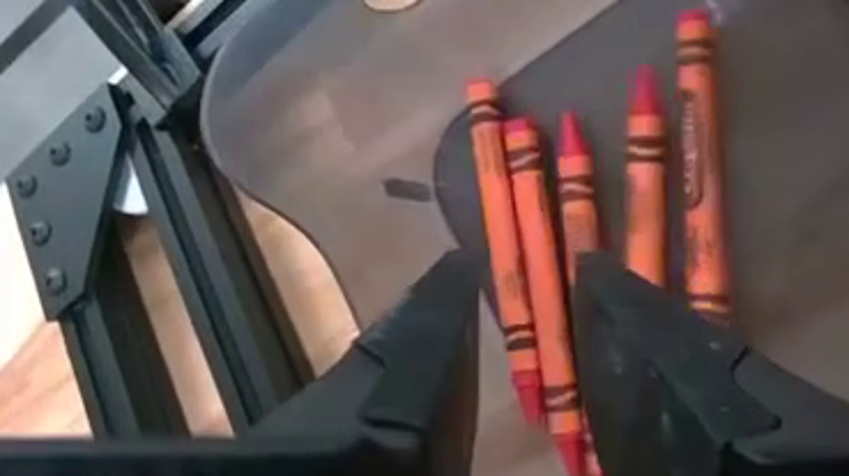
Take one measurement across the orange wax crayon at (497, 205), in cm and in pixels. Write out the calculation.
True size ≈ 9.3 cm
Edges: (477, 80), (532, 421)
Size in pixels = √((532 - 477)² + (421 - 80)²) = 345 px
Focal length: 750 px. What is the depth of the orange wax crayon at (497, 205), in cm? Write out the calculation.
Depth = focal length · true size / size in pixels = 750 · 9.3 / 345 = 20.2 cm
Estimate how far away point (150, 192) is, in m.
0.244
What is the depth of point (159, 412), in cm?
24.1
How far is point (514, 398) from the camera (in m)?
0.199
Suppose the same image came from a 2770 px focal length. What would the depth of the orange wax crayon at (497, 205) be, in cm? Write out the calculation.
Depth = focal length · true size / size in pixels = 2770 · 9.3 / 345 = 74.7 cm
